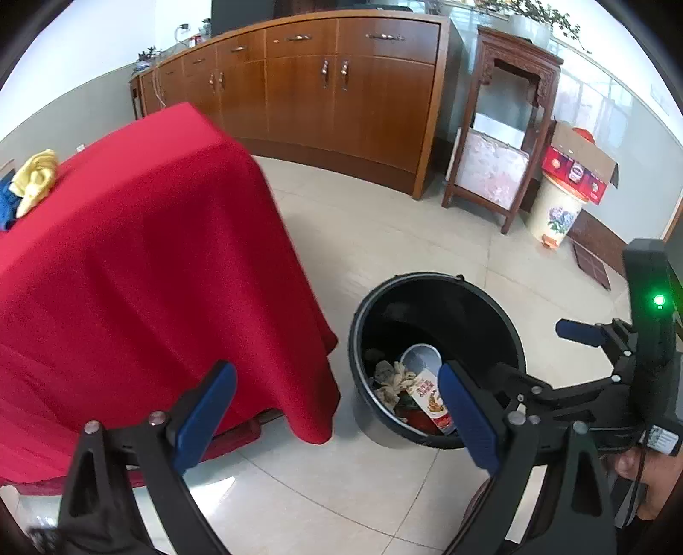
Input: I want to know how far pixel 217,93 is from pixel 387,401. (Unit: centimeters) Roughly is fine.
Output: 162 centimeters
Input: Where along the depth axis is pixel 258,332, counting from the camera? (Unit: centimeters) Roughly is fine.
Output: 18 centimeters
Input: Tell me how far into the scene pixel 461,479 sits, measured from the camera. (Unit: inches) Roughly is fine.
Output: 14 inches
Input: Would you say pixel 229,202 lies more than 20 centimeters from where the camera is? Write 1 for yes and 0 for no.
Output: 0
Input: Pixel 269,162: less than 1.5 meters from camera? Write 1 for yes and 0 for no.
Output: 1
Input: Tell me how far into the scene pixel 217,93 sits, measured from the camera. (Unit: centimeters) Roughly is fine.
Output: 104 centimeters
